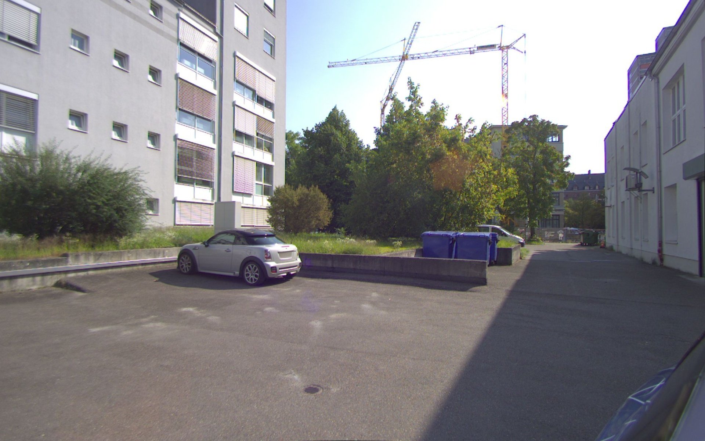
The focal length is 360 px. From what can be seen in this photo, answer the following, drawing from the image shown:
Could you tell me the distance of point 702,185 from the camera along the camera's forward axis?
482 inches

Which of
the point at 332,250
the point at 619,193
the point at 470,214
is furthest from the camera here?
the point at 619,193

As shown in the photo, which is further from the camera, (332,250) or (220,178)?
(220,178)

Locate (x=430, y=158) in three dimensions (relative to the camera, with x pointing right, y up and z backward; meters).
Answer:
(4.00, 2.67, -17.52)

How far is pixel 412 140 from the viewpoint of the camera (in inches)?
720

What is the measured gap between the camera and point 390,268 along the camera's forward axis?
1011cm

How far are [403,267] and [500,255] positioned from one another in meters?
7.46

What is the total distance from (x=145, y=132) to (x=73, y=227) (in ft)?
26.9

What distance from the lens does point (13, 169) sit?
9064 millimetres

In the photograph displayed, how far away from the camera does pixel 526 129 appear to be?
143 ft

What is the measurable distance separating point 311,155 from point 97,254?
2789 centimetres

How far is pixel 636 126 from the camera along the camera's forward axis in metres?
20.6

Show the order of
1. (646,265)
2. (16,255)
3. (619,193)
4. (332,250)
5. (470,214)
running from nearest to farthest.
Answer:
(16,255), (332,250), (646,265), (470,214), (619,193)

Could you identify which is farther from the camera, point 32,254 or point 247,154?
point 247,154

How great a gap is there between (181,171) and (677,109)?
75.7 ft

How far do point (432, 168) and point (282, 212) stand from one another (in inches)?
354

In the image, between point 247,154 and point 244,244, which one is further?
point 247,154

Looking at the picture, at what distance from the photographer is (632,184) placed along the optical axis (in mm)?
19185

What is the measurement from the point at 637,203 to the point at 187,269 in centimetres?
2334

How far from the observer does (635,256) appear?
787 inches

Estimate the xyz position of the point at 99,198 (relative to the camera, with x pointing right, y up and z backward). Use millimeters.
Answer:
(-6779, 476, -9957)

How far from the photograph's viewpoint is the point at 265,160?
25.6 meters

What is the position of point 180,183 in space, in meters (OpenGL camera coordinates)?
(-8.72, 1.67, -19.04)
